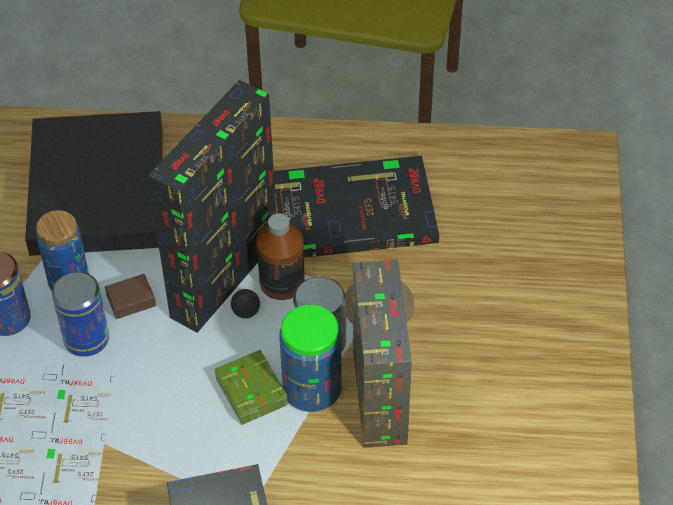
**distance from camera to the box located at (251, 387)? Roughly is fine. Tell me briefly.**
Close to 2.2m.

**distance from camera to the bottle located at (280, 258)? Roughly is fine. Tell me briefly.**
Close to 2.3m.

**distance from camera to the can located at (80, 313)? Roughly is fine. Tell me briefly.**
Close to 2.2m.

